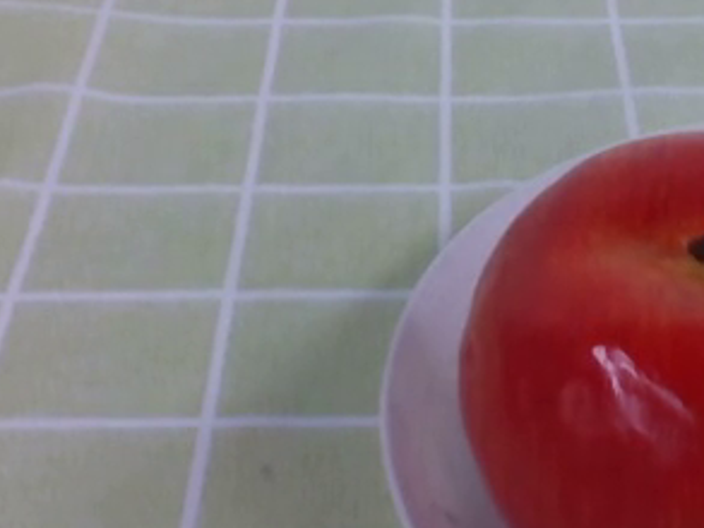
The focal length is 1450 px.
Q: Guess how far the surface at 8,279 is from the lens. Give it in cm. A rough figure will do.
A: 34 cm.
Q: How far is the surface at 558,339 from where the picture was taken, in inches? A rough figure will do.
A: 8 in.
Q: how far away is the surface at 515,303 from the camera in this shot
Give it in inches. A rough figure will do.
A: 9 in.
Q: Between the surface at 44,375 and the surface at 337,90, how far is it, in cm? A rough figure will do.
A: 12 cm.
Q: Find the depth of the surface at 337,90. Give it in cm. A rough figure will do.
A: 39 cm.
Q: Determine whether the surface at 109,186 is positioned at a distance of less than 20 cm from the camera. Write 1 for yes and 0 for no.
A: 0
